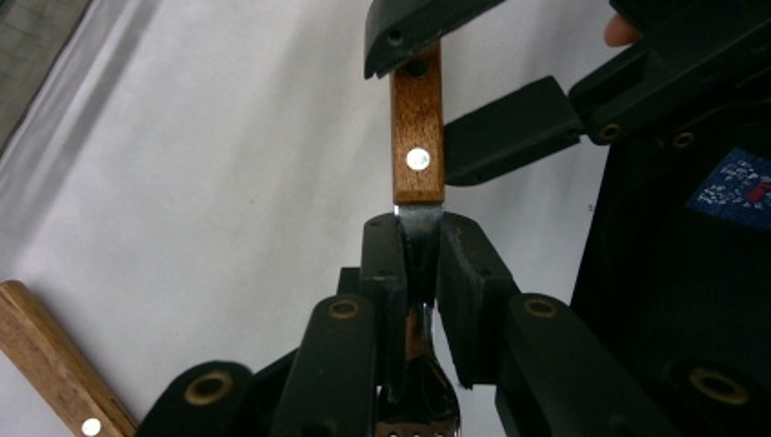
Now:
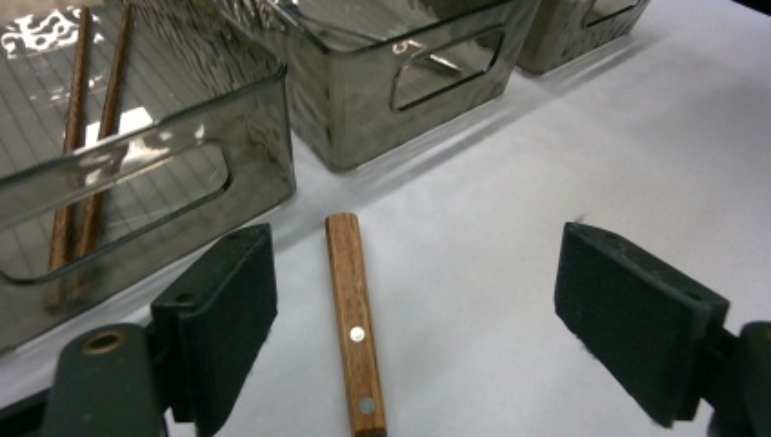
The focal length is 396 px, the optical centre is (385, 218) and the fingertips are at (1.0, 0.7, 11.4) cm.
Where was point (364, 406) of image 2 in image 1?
out of view
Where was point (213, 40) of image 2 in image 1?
out of view
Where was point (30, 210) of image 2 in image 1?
out of view
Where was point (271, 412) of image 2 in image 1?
out of view
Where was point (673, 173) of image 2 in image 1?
out of view
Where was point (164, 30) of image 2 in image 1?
out of view
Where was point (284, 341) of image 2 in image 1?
out of view
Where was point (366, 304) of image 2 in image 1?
[86, 386]
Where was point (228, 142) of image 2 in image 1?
out of view
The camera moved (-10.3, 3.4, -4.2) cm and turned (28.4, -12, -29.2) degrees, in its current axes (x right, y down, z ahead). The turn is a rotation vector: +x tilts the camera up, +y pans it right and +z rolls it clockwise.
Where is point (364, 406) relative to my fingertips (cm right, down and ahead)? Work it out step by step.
In image 1: out of view, so can't triangulate
Depth ≈ 14.8 cm
Right of the camera = (x - centre x) · depth / focal length = (364 - 385) · 14.8 / 396 = -0.8 cm
Down from the camera = (y - centre y) · depth / focal length = (406 - 218) · 14.8 / 396 = 7.0 cm
From the fingertips = (right, down, depth) - fingertips = (-0.8, 7.0, 14.8) - (1.0, 0.7, 11.4) = (-1.8, 6.3, 3.4) cm
Is that point where the fingertips would close? no
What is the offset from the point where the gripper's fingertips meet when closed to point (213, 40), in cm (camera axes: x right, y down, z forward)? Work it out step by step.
In image 1: out of view, so can't triangulate
Depth ≈ 20.3 cm
Right of the camera = (x - centre x) · depth / focal length = (213 - 385) · 20.3 / 396 = -8.8 cm
Down from the camera = (y - centre y) · depth / focal length = (40 - 218) · 20.3 / 396 = -9.1 cm
From the fingertips = (right, down, depth) - fingertips = (-8.8, -9.1, 20.3) - (1.0, 0.7, 11.4) = (-9.8, -9.8, 8.9) cm
Is that point where the fingertips would close? no
